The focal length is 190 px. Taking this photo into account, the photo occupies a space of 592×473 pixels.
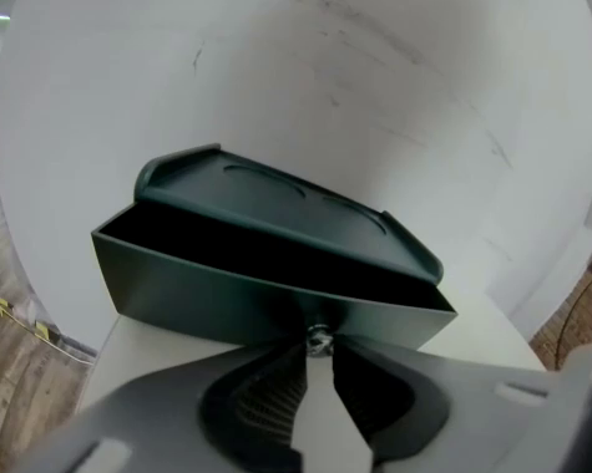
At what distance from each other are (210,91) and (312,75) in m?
0.113

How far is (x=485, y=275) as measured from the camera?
389 mm

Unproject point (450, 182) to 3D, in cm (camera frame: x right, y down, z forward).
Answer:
(24.8, -9.2, 24.4)

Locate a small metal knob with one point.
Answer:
[318, 337]

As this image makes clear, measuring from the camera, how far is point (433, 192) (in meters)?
0.253

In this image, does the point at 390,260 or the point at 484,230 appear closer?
the point at 390,260

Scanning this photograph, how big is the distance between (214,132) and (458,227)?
0.430 metres

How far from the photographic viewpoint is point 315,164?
22.6 cm

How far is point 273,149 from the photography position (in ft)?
0.700

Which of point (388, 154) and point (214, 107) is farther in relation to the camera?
point (388, 154)

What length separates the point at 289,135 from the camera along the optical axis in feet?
0.676

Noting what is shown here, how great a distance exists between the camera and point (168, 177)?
126 mm

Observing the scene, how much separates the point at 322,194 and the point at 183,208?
0.526 ft

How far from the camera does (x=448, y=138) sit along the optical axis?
0.210 metres

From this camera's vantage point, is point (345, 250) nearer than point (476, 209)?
Yes

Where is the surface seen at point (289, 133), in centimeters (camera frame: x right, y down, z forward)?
(-0.8, -12.0, 20.5)

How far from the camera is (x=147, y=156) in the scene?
19.8 centimetres

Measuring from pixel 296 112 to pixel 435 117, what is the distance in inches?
7.48
